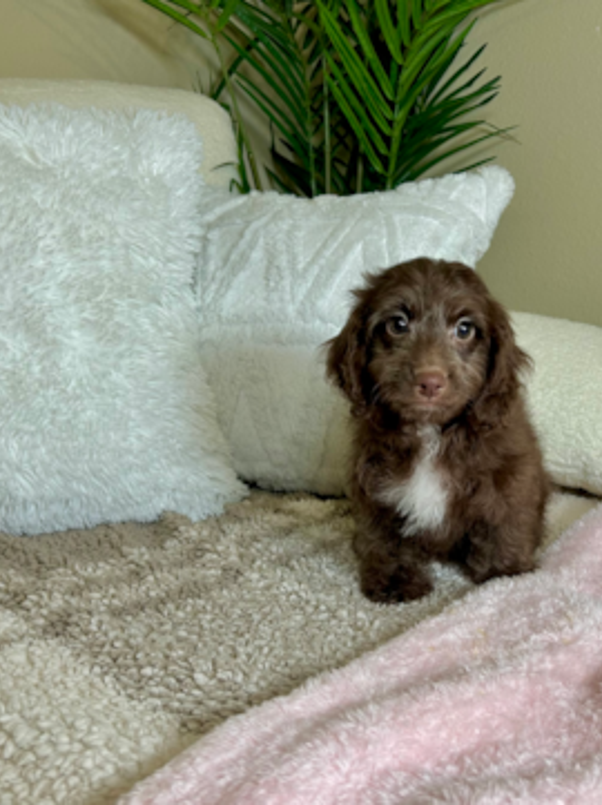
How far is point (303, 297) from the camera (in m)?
0.81
